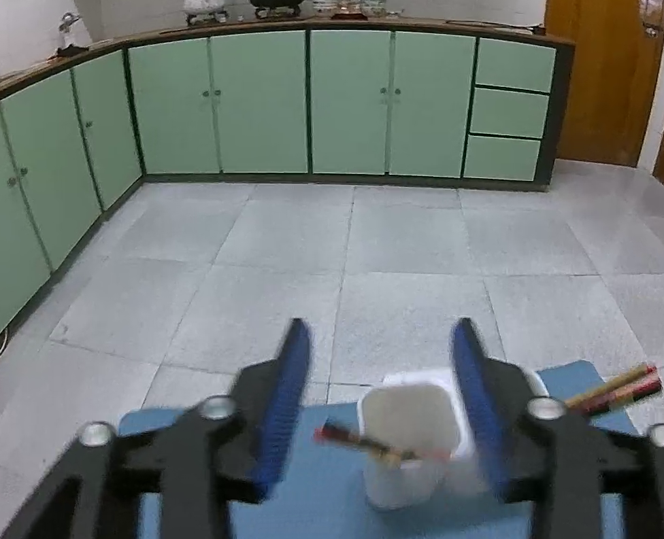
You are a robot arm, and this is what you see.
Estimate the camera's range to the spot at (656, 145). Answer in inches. 81.2 in
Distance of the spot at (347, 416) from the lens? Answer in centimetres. 43.6 cm
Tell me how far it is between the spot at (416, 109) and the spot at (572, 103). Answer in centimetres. 117.9 cm
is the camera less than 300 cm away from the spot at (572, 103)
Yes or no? yes
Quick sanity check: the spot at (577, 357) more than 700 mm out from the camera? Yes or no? yes
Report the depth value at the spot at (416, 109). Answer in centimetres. 176.8 cm
